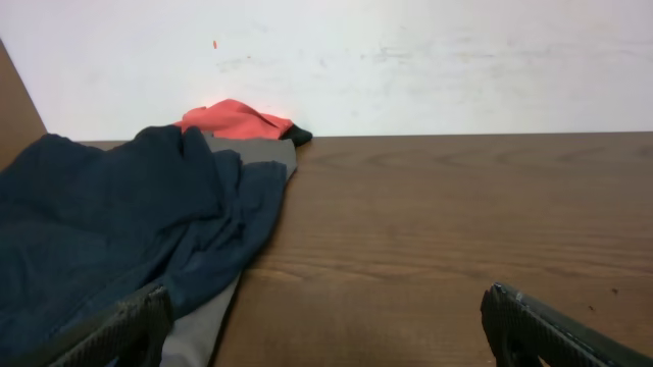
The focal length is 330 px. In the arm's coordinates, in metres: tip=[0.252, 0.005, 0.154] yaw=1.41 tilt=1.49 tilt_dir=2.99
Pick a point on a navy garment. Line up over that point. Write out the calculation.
Navy garment: pixel (112, 224)
Spot straight below the gripper: below the picture
Gap right in the picture ≈ -0.212 m
Gap up in the picture ≈ 0.187 m
Picture right, in the arm's axes = (cos(yaw), sin(yaw)) = (cos(1.41), sin(1.41)) = (0.160, 0.987)
Picture up, in the arm's axes = (-sin(yaw), cos(yaw)) = (-0.987, 0.160)
Move = gap right · picture right + gap up · picture up = -0.212 · (0.160, 0.987) + 0.187 · (-0.987, 0.160) = (-0.218, -0.179) m
Goal = tip + move = (0.252, 0.005) + (-0.218, -0.179) = (0.034, -0.174) m
Distance to move = √((-0.218)² + (-0.179)²) = 0.282 m
Lined up to begin with (within 0.02 m)? 0.282 ≥ 0.02, so no
